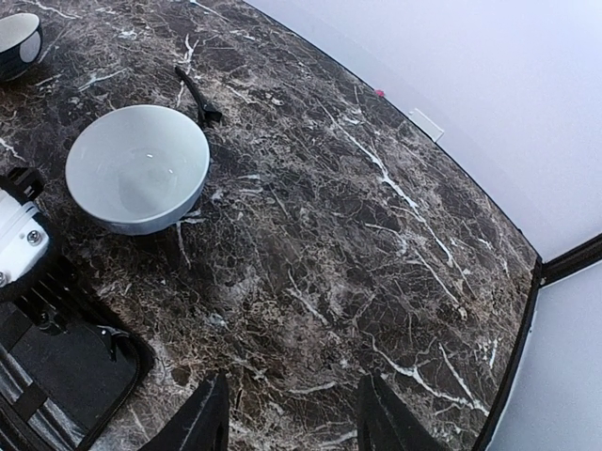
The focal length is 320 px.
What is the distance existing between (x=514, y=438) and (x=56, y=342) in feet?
1.640

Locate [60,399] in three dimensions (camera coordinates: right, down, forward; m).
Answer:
(-0.176, 0.132, 0.176)

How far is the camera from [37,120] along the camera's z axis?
11.00 inches

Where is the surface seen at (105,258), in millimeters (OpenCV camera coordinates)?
(-162, 28, 247)

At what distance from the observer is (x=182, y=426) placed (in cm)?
6.3

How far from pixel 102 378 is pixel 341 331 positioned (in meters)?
0.208

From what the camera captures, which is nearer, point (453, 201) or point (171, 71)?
point (171, 71)

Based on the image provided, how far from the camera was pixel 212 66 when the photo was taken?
39.5cm

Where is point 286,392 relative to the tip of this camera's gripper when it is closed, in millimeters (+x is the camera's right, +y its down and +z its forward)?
(-5, 86, 150)

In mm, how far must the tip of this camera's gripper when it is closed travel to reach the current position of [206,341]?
171

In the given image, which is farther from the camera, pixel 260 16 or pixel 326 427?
pixel 260 16

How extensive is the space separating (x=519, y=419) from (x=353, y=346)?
0.913 ft

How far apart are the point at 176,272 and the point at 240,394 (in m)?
0.115

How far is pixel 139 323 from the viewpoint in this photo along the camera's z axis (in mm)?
233

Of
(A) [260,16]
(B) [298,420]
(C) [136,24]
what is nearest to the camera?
(B) [298,420]

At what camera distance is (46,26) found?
13.84 inches

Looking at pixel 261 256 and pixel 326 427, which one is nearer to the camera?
pixel 326 427

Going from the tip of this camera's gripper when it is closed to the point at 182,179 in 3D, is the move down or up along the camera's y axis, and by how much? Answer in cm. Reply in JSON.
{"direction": "up", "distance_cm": 9.1}

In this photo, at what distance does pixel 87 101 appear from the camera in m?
0.311

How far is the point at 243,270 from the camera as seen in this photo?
282 millimetres

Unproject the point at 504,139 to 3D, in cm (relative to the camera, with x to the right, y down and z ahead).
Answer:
(32.8, -13.4, 41.2)

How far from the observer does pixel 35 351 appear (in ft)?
0.595

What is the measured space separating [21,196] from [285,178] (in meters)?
0.259

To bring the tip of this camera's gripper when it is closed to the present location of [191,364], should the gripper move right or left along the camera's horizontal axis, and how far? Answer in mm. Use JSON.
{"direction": "left", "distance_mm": 80}

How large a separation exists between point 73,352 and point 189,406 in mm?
192

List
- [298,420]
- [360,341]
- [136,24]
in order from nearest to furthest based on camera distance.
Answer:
[298,420] → [360,341] → [136,24]

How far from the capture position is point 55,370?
0.598 ft
